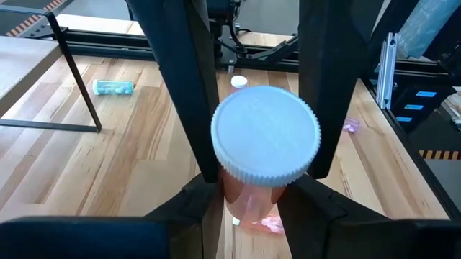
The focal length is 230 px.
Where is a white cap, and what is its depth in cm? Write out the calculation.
Position in the image: (264, 123)
Opposite edges: (212, 136), (320, 136)
Span in the image = 320 - 212 = 108 px
Actual span: about 2.8 cm
Depth = focal length * actual span / span in the image = 230 * 2.8 / 108 = 6.0 cm
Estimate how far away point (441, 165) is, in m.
1.540
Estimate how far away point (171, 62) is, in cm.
6.6
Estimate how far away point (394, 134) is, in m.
0.426
